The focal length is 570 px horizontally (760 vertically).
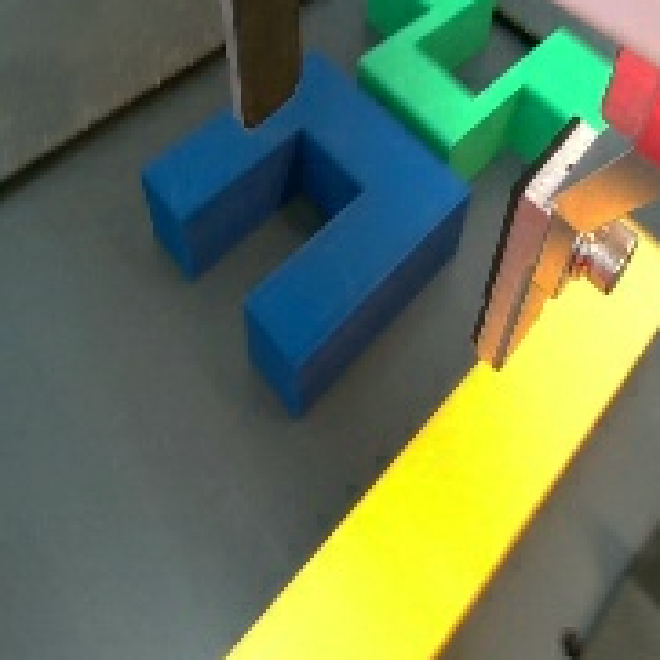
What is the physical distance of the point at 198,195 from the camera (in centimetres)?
23.4

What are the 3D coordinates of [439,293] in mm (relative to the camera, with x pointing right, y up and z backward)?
(49, 12, -255)

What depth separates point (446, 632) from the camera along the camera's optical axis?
0.512ft

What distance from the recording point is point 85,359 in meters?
0.233

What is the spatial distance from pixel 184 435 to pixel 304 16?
0.712 feet

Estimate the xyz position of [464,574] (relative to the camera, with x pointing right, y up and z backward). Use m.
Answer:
(0.038, -0.052, -0.163)

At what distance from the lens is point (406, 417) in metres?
0.227

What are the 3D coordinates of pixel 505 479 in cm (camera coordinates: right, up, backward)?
(5.4, -3.5, -17.6)

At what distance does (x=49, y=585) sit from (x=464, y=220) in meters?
0.207

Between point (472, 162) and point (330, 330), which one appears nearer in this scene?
point (330, 330)

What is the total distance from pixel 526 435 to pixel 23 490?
17.7cm

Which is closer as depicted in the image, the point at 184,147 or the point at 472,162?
the point at 184,147

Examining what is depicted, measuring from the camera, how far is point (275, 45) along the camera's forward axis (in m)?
0.165

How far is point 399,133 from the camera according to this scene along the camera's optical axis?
25.5cm

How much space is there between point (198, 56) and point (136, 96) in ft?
0.128

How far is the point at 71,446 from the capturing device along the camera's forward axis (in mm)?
216

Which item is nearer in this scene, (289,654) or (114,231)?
(289,654)

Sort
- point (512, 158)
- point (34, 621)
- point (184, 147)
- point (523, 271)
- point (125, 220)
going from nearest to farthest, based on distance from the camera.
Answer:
1. point (523, 271)
2. point (34, 621)
3. point (184, 147)
4. point (125, 220)
5. point (512, 158)

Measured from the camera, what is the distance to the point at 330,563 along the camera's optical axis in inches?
6.41

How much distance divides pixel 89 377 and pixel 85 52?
129 millimetres

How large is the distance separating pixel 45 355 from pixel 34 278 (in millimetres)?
33

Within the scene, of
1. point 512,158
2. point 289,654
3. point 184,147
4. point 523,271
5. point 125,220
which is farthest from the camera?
point 512,158

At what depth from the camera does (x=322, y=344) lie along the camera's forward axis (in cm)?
20.7
